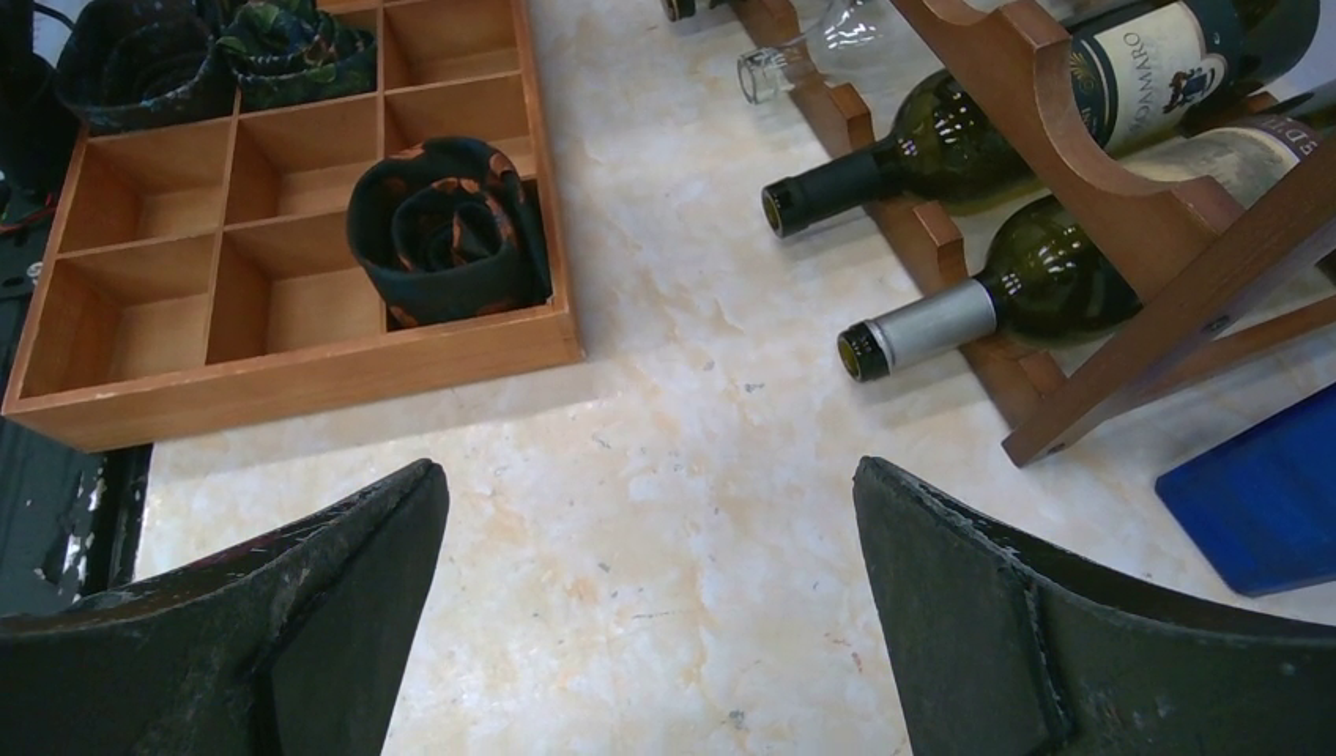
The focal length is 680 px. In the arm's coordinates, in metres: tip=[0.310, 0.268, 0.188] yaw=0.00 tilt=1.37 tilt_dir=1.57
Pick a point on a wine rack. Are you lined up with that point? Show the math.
Wine rack: pixel (1204, 252)
Spot straight below the gripper: (659, 617)
Gap right in the picture ≈ 0.165 m
Gap up in the picture ≈ 0.078 m
Picture right, in the arm's axes = (cos(yaw), sin(yaw)) = (cos(0.00), sin(0.00)) = (1.000, 0.000)
Picture up, in the arm's axes = (-sin(yaw), cos(yaw)) = (0.000, 1.000)
Move = gap right × picture right + gap up × picture up = 0.165 × (1.000, 0.000) + 0.078 × (0.000, 1.000) = (0.165, 0.078) m
Target = tip + move = (0.310, 0.268) + (0.165, 0.078) = (0.475, 0.346) m
Length of the move = √(0.165² + 0.078²) = 0.183 m
Lined up (within 0.02 m)? 0.183 ≥ 0.02, so no
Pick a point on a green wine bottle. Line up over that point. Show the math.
Green wine bottle: pixel (1171, 55)
Spot straight below the gripper: (659, 617)
Gap right in the picture ≈ 0.255 m
Gap up in the picture ≈ 0.250 m
Picture right, in the arm's axes = (cos(yaw), sin(yaw)) = (cos(0.00), sin(0.00)) = (1.000, 0.000)
Picture up, in the arm's axes = (-sin(yaw), cos(yaw)) = (0.000, 1.000)
Move = gap right × picture right + gap up × picture up = 0.255 × (1.000, 0.000) + 0.250 × (0.000, 1.000) = (0.255, 0.250) m
Target = tip + move = (0.310, 0.268) + (0.255, 0.250) = (0.565, 0.518) m
Length of the move = √(0.255² + 0.250²) = 0.357 m
Lined up before the move (within 0.02 m)? 0.357 ≥ 0.02, so no
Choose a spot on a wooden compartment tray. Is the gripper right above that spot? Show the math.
Wooden compartment tray: pixel (210, 326)
Spot straight below the gripper: (659, 617)
Gap right in the picture ≈ -0.215 m
Gap up in the picture ≈ 0.126 m
Picture right, in the arm's axes = (cos(yaw), sin(yaw)) = (cos(0.00), sin(0.00)) = (1.000, 0.000)
Picture up, in the arm's axes = (-sin(yaw), cos(yaw)) = (0.000, 1.000)
Move = gap right × picture right + gap up × picture up = -0.215 × (1.000, 0.000) + 0.126 × (0.000, 1.000) = (-0.215, 0.126) m
Target = tip + move = (0.310, 0.268) + (-0.215, 0.126) = (0.095, 0.394) m
Length of the move = √((-0.215)² + 0.126²) = 0.249 m
Lined up (within 0.02 m)? 0.249 ≥ 0.02, so no
